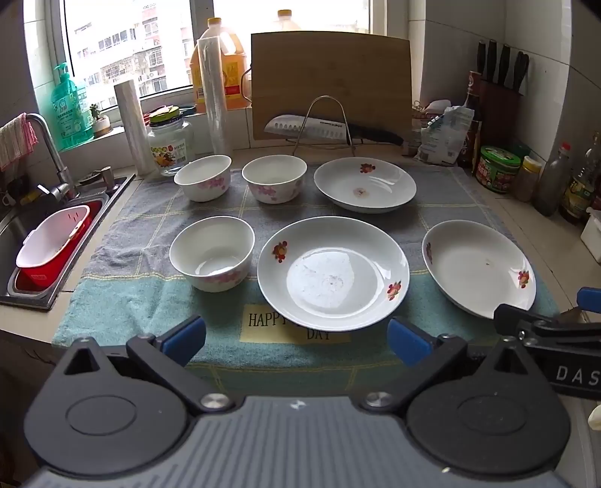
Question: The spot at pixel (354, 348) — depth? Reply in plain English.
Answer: Seen from the camera, the spot at pixel (354, 348) lies at a depth of 27.2 centimeters.

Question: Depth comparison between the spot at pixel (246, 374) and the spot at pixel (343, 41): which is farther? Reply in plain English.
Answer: Comparing the spot at pixel (246, 374) with the spot at pixel (343, 41), the object at greater depth is the spot at pixel (343, 41).

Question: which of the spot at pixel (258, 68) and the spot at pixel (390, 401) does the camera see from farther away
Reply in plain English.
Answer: Between the spot at pixel (258, 68) and the spot at pixel (390, 401), the greater distance from the camera belongs to the spot at pixel (258, 68).

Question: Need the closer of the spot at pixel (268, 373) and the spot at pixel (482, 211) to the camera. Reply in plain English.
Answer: Between the spot at pixel (482, 211) and the spot at pixel (268, 373), the nearer to the camera turns out to be the spot at pixel (268, 373).

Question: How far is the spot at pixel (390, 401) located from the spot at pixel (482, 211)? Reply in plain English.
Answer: In the real scene, the spot at pixel (390, 401) and the spot at pixel (482, 211) are separated by 51.0 centimeters, point to point.

